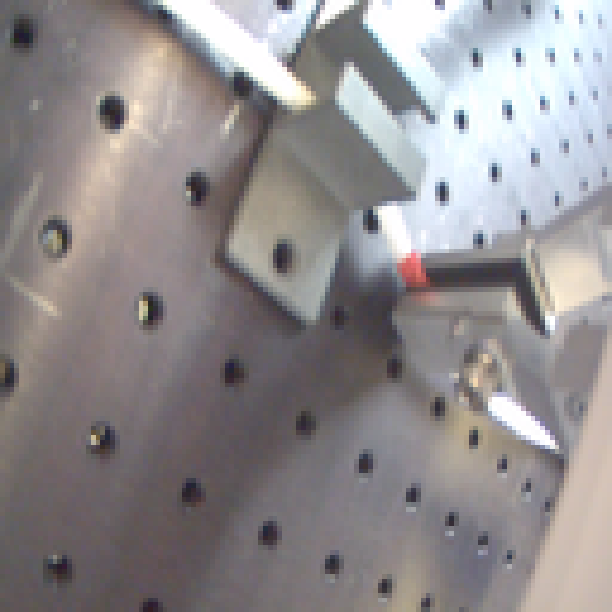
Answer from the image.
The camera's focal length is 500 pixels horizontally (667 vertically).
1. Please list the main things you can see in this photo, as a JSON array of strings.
["metal surface with holes", "angled metal bracket", "grey gripper-like mechanism", "pale rod-like item with a red part"]
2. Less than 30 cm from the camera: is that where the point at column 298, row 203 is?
Yes.
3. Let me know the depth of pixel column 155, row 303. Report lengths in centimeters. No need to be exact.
~11 cm.
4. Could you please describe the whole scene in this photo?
The photo shows a metal surface covered in a regular grid of round holes, with angled metal pieces mounted on it near the top. A pale rod-like item with a red part is near the middle, next to a grey gripper-like mechanism on the right. The picture is rather blurry, and light reflects off the metal.
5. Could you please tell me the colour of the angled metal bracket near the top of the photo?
Grey
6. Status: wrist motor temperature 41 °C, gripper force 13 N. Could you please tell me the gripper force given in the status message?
13 N
